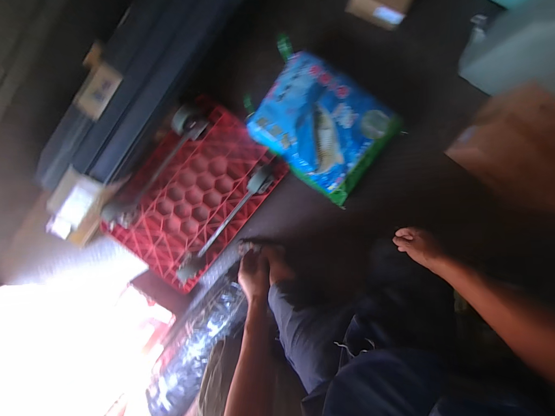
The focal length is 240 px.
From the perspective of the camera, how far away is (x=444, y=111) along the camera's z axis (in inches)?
50.12

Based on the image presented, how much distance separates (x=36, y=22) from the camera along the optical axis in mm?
1001

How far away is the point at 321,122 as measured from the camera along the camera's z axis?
107.9 cm

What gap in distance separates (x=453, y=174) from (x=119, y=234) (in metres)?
1.885

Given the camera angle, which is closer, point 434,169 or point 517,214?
point 517,214

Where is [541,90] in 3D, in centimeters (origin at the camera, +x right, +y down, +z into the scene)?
(109.6, -48.8, 98.1)

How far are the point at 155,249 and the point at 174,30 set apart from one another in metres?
1.062

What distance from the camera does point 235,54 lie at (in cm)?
108.6

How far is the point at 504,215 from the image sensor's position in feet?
3.889

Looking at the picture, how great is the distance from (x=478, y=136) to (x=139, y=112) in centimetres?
160.0

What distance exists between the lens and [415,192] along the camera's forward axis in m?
1.442

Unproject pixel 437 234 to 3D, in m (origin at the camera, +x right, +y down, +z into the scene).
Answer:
(0.943, 0.159, 1.395)

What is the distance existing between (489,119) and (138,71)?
1632 mm

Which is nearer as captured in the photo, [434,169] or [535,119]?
[535,119]

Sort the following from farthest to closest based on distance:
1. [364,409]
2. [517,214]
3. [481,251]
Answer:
[481,251] > [517,214] > [364,409]

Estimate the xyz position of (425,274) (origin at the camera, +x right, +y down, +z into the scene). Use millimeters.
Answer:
(356, 160, 568)

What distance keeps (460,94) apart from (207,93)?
1289 millimetres

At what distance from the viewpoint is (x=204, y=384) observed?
82.0cm

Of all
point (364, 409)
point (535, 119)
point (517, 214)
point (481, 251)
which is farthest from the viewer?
point (481, 251)

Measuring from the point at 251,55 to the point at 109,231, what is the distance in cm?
119.1

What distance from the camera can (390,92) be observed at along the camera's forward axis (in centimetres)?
133.1

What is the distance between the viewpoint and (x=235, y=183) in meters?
1.242
